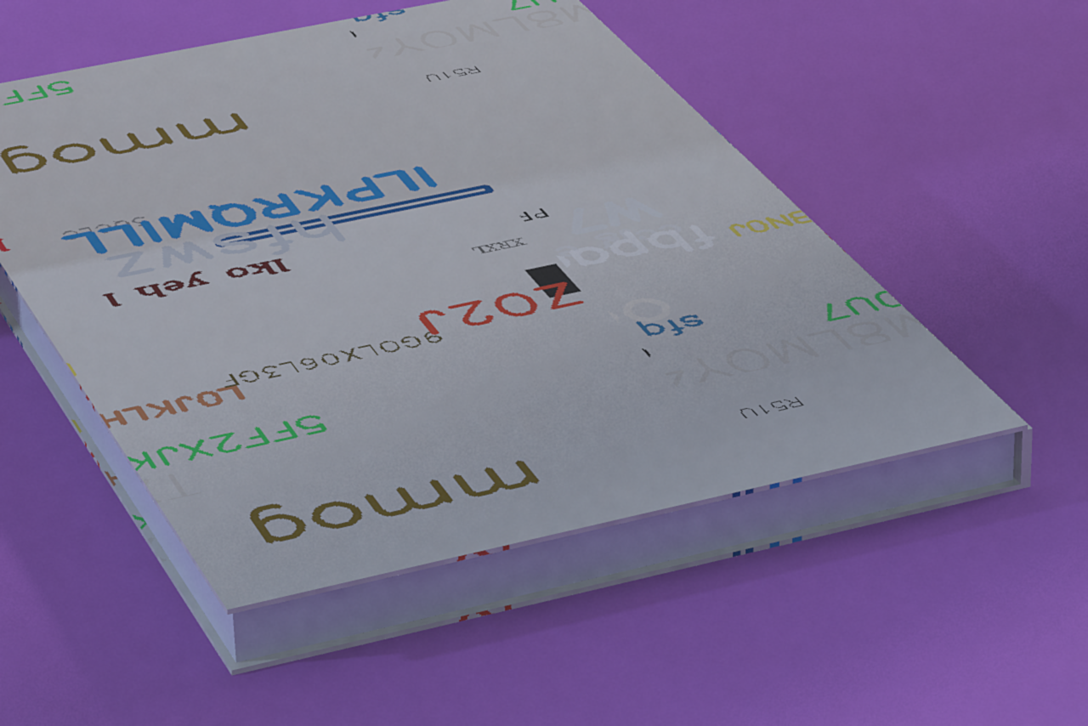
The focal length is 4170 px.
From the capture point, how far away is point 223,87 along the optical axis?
2.887 ft

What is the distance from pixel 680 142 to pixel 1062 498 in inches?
5.53

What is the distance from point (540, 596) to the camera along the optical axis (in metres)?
0.720

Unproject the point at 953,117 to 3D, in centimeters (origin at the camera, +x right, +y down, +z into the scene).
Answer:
(8.7, -5.2, 88.8)

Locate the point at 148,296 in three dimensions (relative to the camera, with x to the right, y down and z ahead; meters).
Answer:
(-0.076, -0.013, 0.797)

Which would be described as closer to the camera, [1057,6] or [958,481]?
[958,481]

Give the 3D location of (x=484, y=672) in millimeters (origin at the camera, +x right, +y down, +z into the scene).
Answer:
(-10, 52, 701)

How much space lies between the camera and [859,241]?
83.9 cm

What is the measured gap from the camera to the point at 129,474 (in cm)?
75.0

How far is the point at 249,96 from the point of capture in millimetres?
876

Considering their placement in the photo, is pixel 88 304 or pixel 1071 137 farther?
pixel 1071 137

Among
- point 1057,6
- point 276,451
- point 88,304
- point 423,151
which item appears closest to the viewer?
point 276,451

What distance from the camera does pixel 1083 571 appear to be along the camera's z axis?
0.725 m

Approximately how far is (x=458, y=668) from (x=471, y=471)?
46mm

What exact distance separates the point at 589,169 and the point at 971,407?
0.401 ft

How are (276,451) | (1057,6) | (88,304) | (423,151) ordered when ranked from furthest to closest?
(1057,6)
(423,151)
(88,304)
(276,451)

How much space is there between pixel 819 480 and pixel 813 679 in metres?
0.050

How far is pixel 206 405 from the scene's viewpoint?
75.8cm

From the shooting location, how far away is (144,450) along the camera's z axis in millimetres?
744

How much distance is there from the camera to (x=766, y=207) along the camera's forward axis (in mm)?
823

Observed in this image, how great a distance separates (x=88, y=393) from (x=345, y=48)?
156mm

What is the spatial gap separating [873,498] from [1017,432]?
0.029 metres

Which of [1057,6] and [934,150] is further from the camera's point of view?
[1057,6]
